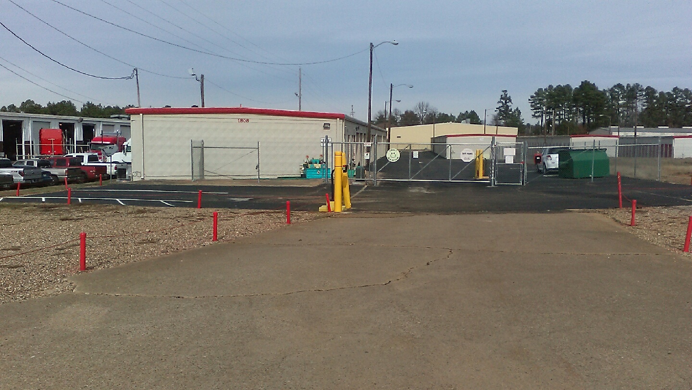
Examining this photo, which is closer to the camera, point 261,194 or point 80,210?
point 80,210

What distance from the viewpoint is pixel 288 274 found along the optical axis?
8.63m

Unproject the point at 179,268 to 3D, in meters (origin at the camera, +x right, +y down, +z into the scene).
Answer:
(-2.76, 1.22, 9.14)

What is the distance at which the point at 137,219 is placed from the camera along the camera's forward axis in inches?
594

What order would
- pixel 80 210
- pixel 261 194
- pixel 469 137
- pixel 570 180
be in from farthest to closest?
pixel 469 137, pixel 570 180, pixel 261 194, pixel 80 210

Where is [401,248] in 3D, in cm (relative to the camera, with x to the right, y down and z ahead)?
(109, 103, 1073)

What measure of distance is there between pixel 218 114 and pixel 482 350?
95.6 feet

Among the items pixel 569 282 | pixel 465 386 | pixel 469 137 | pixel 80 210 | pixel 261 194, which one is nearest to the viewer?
pixel 465 386

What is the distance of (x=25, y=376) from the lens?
4824 mm

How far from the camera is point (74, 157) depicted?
33.8 metres

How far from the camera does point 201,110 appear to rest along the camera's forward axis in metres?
32.3

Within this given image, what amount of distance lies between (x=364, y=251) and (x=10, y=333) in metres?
5.99

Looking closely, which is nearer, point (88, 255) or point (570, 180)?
point (88, 255)

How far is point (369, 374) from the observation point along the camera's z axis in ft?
15.8

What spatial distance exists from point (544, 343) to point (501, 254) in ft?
14.8

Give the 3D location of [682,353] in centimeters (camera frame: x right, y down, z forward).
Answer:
(321, 151, 529)

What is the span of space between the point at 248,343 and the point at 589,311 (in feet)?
13.3

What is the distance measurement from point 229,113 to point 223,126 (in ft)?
2.70

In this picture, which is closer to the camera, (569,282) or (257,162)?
(569,282)

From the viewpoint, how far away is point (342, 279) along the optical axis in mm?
8305

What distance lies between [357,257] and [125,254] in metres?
4.31

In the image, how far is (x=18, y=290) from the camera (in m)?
7.69

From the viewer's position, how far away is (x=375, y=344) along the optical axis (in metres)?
5.55
